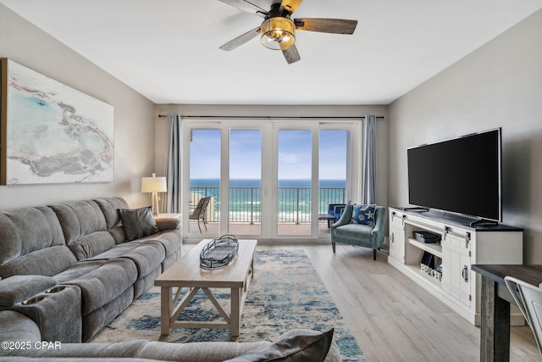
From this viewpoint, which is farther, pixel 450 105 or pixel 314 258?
pixel 314 258

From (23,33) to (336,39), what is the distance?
9.49 feet

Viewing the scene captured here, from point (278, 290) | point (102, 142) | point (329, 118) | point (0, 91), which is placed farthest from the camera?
point (329, 118)

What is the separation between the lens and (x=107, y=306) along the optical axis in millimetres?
2232

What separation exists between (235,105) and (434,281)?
13.6 ft

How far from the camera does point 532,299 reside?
1.09 m

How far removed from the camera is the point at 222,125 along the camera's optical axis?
537 cm

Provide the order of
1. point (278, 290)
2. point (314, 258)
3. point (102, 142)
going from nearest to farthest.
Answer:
point (278, 290) → point (102, 142) → point (314, 258)

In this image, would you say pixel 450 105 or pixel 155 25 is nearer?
pixel 155 25

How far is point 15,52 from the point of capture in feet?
7.98

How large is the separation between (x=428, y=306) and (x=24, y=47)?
4530 mm

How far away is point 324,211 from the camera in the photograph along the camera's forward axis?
560 centimetres

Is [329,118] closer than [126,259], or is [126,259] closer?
[126,259]

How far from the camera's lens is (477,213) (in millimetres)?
2604

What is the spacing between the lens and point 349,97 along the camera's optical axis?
4742 millimetres

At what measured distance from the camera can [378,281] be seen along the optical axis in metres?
3.42

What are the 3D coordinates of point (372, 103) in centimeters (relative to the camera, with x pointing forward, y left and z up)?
(515, -187, 142)

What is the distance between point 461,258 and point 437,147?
1303 millimetres

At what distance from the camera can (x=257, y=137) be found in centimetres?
538

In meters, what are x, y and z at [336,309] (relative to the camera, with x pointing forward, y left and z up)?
(2.67, -0.63, -1.22)

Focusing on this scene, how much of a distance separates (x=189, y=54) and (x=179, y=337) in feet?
9.31

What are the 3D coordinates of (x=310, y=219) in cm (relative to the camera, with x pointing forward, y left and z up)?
(539, -76, -74)

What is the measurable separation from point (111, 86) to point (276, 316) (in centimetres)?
365
